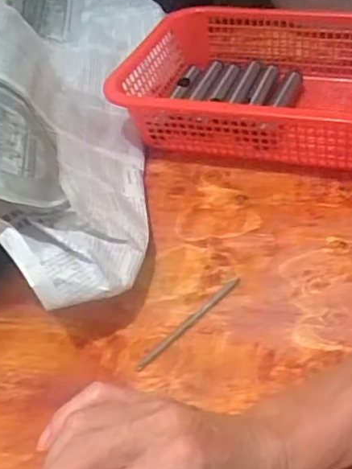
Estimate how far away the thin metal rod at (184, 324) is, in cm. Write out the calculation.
Endpoints: (136, 371), (239, 278)
True size ≈ 11.9 cm
Size in pixels = √((239 - 136)² + (371 - 278)²) = 139 px
Focal length ≈ 570 px
Depth = focal length × true size / size in pixels = 570 × 11.9 / 139 = 48.8 cm
